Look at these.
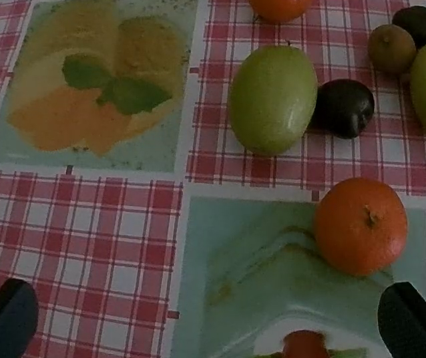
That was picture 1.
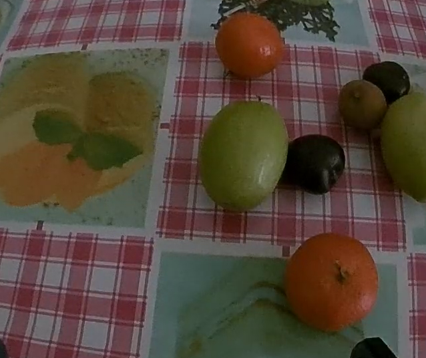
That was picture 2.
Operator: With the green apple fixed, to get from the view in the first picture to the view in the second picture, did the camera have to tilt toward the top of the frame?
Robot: yes
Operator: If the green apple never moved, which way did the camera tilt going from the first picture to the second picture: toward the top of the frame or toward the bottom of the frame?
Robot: toward the top of the frame
